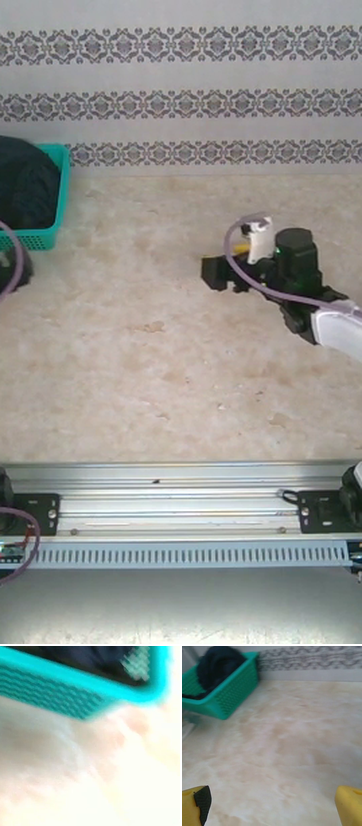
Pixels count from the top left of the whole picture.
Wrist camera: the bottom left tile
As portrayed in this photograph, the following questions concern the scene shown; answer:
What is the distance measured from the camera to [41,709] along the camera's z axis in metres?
0.304

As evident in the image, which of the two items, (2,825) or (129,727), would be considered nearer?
(2,825)

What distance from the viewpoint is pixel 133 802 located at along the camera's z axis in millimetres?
294

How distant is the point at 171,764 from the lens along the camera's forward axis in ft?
1.099

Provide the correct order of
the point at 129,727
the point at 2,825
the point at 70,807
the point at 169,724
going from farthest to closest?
the point at 169,724, the point at 129,727, the point at 70,807, the point at 2,825

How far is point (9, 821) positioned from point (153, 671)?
19.1 cm

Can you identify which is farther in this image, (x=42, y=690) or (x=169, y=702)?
(x=169, y=702)

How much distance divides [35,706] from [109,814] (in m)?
0.141

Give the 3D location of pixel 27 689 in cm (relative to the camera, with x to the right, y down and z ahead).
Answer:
(-6.3, -4.7, 25.6)

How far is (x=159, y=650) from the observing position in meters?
0.256

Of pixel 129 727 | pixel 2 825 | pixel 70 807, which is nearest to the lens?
pixel 2 825

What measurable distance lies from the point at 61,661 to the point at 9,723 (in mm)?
94

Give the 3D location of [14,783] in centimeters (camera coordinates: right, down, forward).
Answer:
(-7.5, 4.7, 25.4)

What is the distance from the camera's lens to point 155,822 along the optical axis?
29.2 centimetres

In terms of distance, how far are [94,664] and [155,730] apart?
14.0cm

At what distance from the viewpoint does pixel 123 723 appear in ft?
1.111

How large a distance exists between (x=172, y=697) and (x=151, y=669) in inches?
6.12

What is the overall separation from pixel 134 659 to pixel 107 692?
0.091 m

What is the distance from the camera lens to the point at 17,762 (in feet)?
0.871

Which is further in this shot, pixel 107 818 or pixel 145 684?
pixel 107 818

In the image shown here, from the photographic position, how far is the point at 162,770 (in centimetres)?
32.7

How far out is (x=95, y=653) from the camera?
25.6 cm

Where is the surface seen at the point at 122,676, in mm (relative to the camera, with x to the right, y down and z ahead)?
(31, -59, 260)
